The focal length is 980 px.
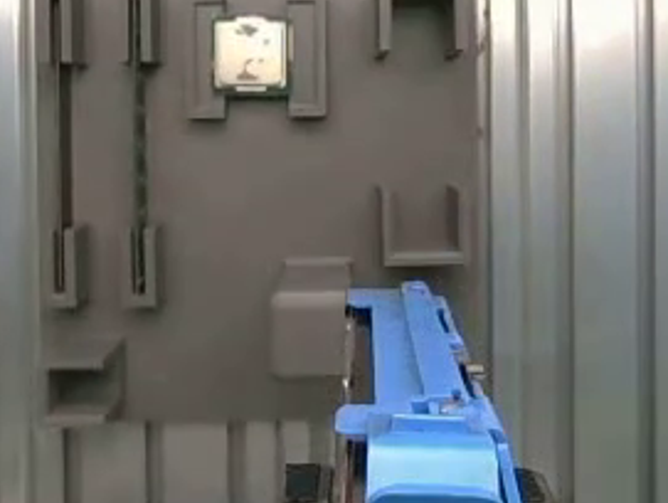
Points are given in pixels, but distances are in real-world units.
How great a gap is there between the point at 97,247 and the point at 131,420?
0.273ft

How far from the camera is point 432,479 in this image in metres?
0.126

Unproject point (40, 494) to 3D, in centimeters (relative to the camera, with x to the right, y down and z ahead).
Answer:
(-14.0, 11.4, 48.6)

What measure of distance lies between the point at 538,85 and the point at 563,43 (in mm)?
24

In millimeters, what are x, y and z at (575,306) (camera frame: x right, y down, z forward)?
(116, 26, 471)

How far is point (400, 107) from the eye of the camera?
1.485 ft

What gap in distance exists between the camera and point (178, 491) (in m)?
0.484

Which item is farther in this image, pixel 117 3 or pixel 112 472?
pixel 112 472

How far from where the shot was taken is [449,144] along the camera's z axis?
0.455 meters

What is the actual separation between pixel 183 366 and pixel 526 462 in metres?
0.170

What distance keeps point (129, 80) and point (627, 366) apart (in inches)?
10.75

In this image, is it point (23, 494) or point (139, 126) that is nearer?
point (139, 126)

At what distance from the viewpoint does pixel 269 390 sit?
0.472m

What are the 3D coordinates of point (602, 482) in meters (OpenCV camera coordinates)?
(0.130, 0.110, 0.482)

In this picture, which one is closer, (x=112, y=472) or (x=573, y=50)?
(x=573, y=50)

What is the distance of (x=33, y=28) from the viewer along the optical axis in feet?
1.498

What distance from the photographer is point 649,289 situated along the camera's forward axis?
1.539 ft

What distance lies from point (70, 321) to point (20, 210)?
58mm

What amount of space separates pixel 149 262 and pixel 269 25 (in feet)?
0.392

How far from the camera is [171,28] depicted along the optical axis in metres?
0.447

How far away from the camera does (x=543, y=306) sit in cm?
47.1
